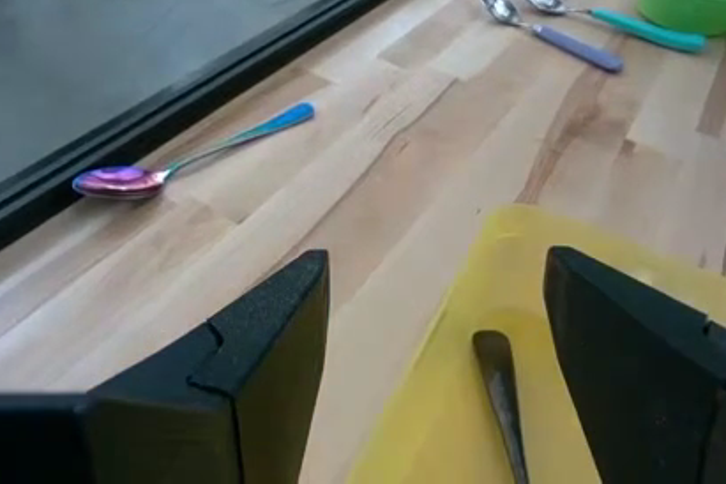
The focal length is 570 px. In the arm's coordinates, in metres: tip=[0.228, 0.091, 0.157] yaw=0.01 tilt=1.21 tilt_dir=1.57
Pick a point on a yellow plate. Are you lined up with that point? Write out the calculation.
Yellow plate: pixel (437, 440)
Spot straight below the gripper: below the picture
Gap right in the picture ≈ 0.018 m
Gap up in the picture ≈ 0.046 m
Picture right, in the arm's axes = (cos(yaw), sin(yaw)) = (cos(0.01), sin(0.01)) = (1.000, 0.010)
Picture up, in the arm's axes = (-sin(yaw), cos(yaw)) = (-0.010, 1.000)
Move = gap right * picture right + gap up * picture up = 0.018 * (1.000, 0.010) + 0.046 * (-0.010, 1.000) = (0.018, 0.046) m
Goal = tip + move = (0.228, 0.091) + (0.018, 0.046) = (0.246, 0.137) m
Length of the move = sqrt(0.018^2 + 0.046^2) = 0.049 m
Lined up (within 0.02 m)? 0.049 >= 0.02, so no
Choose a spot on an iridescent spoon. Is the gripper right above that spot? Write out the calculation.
Iridescent spoon: pixel (113, 182)
Spot straight below the gripper: below the picture
Gap right in the picture ≈ -0.175 m
Gap up in the picture ≈ 0.192 m
Picture right, in the arm's axes = (cos(yaw), sin(yaw)) = (cos(0.01), sin(0.01)) = (1.000, 0.010)
Picture up, in the arm's axes = (-sin(yaw), cos(yaw)) = (-0.010, 1.000)
Move = gap right * picture right + gap up * picture up = -0.175 * (1.000, 0.010) + 0.192 * (-0.010, 1.000) = (-0.177, 0.190) m
Goal = tip + move = (0.228, 0.091) + (-0.177, 0.190) = (0.051, 0.281) m
Length of the move = sqrt((-0.177)^2 + 0.190^2) = 0.260 m
Lined up (within 0.02 m)? 0.260 >= 0.02, so no
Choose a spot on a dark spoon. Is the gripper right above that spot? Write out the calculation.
Dark spoon: pixel (491, 341)
Spot straight below the gripper: below the picture
Gap right in the picture ≈ 0.050 m
Gap up in the picture ≈ 0.097 m
Picture right, in the arm's axes = (cos(yaw), sin(yaw)) = (cos(0.01), sin(0.01)) = (1.000, 0.010)
Picture up, in the arm's axes = (-sin(yaw), cos(yaw)) = (-0.010, 1.000)
Move = gap right * picture right + gap up * picture up = 0.050 * (1.000, 0.010) + 0.097 * (-0.010, 1.000) = (0.049, 0.098) m
Goal = tip + move = (0.228, 0.091) + (0.049, 0.098) = (0.277, 0.189) m
Length of the move = sqrt(0.049^2 + 0.098^2) = 0.110 m
Lined up (within 0.02 m)? 0.110 >= 0.02, so no
